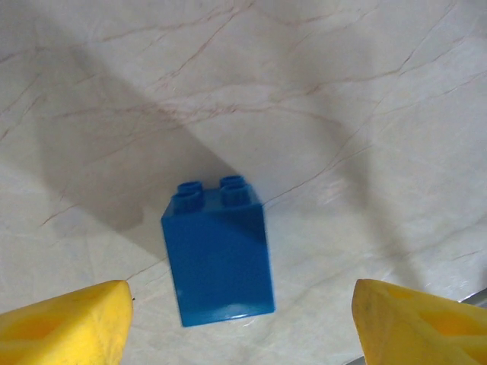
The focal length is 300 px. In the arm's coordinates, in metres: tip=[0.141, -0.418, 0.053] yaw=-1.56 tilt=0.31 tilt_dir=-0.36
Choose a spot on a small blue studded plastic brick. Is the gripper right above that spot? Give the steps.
Small blue studded plastic brick: pixel (214, 227)
Going straight down, the gripper lands at: (240, 292)
Offset right in the image ≈ -0.008 m
Offset up in the image ≈ 0.022 m
Image right, in the arm's axes = (cos(yaw), sin(yaw)) = (cos(-1.56), sin(-1.56)) = (0.011, -1.000)
Image up, in the arm's axes = (-sin(yaw), cos(yaw)) = (1.000, 0.011)
Move = offset right · image right + offset up · image up = -0.008 · (0.011, -1.000) + 0.022 · (1.000, 0.011) = (0.022, 0.008) m
New position = tip + move = (0.141, -0.418) + (0.022, 0.008) = (0.163, -0.410) m
Distance to move = √(0.022² + 0.008²) = 0.023 m
Lined up (within 0.02 m)? 0.023 ≥ 0.02, so no
